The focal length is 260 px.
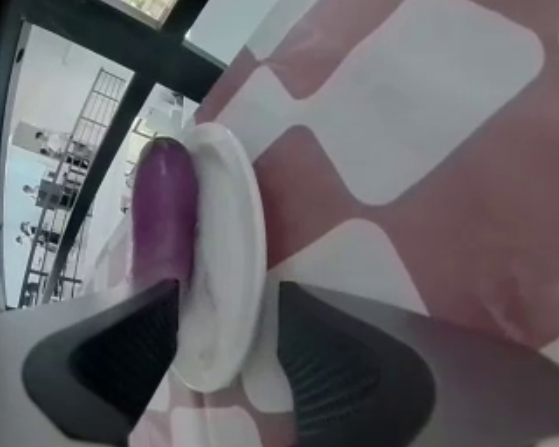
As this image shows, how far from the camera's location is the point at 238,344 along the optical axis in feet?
0.444

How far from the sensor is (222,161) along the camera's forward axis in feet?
0.561

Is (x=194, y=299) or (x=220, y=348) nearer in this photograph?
(x=220, y=348)

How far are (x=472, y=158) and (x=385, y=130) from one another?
0.036 m

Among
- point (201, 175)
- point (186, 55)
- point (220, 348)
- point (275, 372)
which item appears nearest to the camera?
point (275, 372)

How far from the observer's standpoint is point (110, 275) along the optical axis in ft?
1.105

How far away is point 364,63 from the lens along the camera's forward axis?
0.114 m

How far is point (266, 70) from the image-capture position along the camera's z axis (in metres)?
0.170

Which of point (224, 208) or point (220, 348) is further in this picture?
point (224, 208)

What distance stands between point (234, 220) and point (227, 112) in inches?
3.75

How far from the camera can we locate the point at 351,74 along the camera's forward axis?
118 millimetres

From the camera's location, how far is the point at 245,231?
0.147 metres

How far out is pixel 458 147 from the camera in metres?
0.083

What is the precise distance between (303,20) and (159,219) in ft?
0.559

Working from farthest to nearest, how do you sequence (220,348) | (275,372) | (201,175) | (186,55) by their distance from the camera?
(186,55), (201,175), (220,348), (275,372)

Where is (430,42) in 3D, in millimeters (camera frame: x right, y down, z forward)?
(68, -71, 90)

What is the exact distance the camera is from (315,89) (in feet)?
0.439

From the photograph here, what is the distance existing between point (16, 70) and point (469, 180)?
45.4cm

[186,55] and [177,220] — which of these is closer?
[177,220]

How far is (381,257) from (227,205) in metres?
0.101

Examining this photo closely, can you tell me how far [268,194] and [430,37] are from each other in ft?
0.361

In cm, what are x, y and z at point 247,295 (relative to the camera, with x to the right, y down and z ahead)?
(-1.6, 3.7, 13.6)

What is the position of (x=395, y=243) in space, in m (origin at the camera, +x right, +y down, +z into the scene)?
(0.042, 0.008, 0.096)
